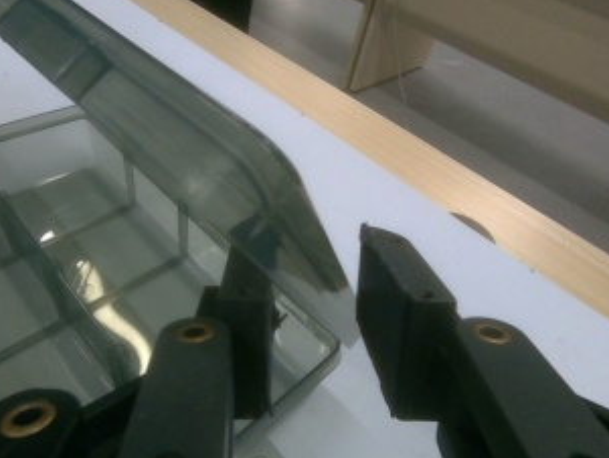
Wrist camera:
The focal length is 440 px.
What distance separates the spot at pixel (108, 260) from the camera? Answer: 21.6 cm
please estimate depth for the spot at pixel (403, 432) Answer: 19.1 cm
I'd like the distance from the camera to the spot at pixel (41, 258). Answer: 17.6 cm
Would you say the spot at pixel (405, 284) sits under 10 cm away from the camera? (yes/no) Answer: yes
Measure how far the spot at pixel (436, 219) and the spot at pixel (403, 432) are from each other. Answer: 14.8 cm
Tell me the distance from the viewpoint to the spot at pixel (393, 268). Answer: 8.3 cm
